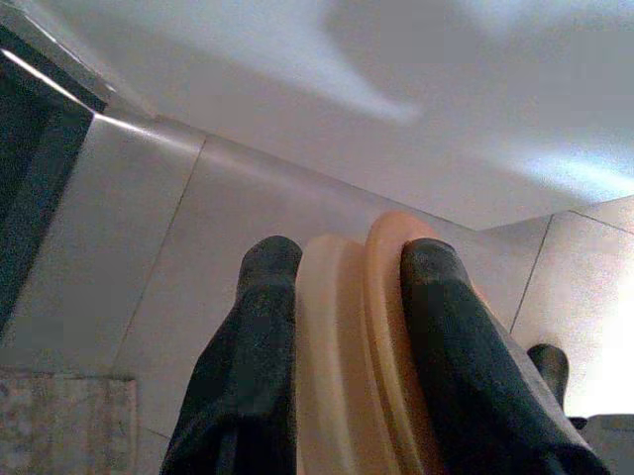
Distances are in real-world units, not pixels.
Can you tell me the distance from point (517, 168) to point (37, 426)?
0.751 metres

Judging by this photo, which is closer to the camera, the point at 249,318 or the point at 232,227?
the point at 249,318

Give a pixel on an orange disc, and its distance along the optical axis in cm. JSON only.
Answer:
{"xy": [391, 337], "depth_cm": 7.1}

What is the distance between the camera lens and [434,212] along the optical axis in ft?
2.001

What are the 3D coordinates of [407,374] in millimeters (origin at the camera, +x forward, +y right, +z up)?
(68, 15, -23)

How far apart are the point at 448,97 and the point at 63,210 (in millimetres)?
645

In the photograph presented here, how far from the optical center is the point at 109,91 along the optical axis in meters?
0.608

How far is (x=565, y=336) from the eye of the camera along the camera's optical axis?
61.8cm

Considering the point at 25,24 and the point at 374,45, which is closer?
the point at 374,45

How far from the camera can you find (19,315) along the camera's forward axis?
2.110 ft

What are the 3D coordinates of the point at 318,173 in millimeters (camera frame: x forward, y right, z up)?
(658, -3, 102)

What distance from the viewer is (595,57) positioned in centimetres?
20.1

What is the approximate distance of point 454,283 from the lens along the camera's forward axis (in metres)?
0.069

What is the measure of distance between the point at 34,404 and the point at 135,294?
0.721 ft

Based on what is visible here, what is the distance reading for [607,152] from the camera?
0.280m

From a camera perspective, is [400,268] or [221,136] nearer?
[400,268]

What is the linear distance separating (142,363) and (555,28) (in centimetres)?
67.1

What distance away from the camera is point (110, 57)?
48.1 centimetres
